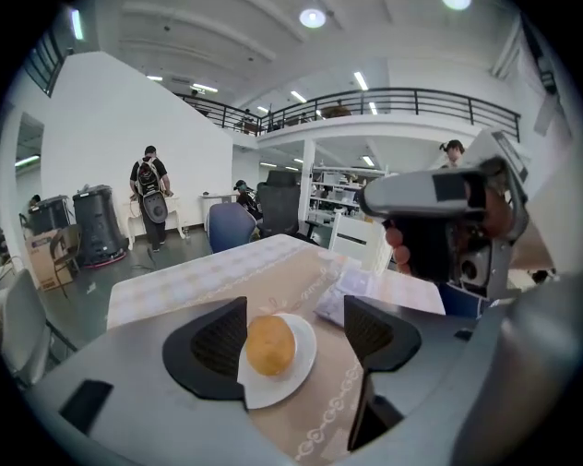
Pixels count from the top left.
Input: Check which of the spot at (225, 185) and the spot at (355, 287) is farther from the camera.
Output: the spot at (225, 185)
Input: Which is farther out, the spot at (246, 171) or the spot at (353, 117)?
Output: the spot at (246, 171)
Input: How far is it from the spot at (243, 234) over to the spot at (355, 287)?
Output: approx. 0.98 m
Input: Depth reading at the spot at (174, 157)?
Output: approx. 1.80 m
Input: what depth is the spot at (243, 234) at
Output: approx. 1.08 m
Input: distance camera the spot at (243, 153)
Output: approx. 4.96 m
